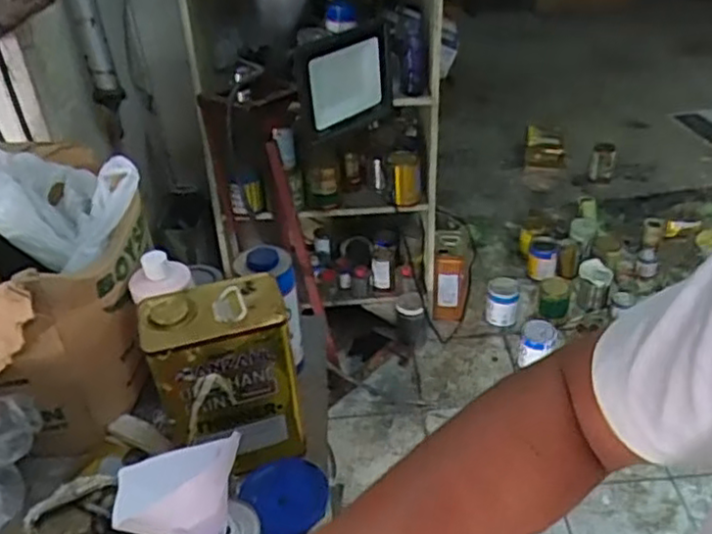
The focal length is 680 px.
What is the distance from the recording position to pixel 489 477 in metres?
0.39

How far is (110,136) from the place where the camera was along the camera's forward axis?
1.55 m

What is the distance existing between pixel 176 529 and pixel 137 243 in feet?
1.59

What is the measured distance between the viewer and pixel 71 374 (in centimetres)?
92.3

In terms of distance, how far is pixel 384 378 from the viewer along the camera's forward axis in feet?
6.76

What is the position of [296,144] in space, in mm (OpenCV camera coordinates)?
(-155, -322, 1817)

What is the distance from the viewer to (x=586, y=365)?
41.6 centimetres

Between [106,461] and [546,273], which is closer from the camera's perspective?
[106,461]

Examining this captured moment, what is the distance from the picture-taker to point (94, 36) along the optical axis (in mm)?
1461

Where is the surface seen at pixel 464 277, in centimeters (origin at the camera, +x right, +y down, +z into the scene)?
(36.8, 3.7, 228.2)

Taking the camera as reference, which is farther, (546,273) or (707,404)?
(546,273)

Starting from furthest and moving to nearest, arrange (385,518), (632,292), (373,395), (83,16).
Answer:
(632,292), (373,395), (83,16), (385,518)

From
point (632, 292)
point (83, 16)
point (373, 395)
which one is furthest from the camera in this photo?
point (632, 292)

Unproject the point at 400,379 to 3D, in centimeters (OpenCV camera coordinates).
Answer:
(13.4, 34.0, 205.7)

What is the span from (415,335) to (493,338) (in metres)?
0.26

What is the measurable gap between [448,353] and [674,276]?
95.6cm

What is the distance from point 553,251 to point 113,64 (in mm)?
1658

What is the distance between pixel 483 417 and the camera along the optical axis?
1.353 ft

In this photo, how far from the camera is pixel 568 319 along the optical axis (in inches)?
86.92

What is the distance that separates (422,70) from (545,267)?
95.7 centimetres

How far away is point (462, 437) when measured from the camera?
405 mm

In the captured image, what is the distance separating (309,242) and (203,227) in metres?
0.37

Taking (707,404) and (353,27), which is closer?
(707,404)
